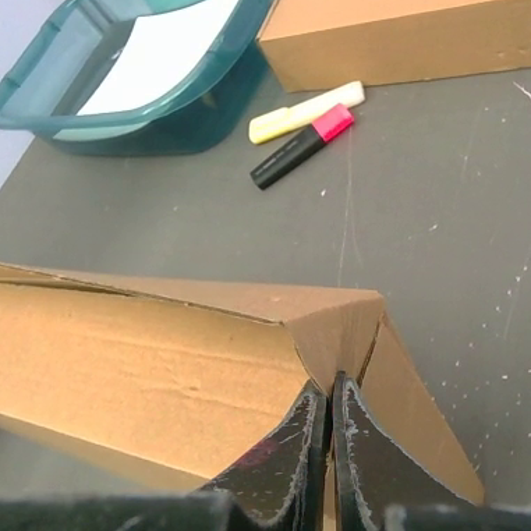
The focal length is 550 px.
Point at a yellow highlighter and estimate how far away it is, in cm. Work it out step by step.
Position in the image: (287, 119)
Edges: (249, 134), (363, 89)
Apparent span = √((363 - 249)² + (134 - 89)²) = 123 px
Actual span ≈ 11.7 cm
Distance = focal length · actual span / apparent span = 550 · 11.7 / 123 = 52.3 cm
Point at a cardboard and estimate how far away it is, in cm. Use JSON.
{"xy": [155, 379], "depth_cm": 19.9}
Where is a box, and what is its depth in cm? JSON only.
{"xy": [335, 31], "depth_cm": 46.8}
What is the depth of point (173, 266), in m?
0.50
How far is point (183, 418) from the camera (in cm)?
18.4
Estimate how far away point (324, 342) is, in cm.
14.3
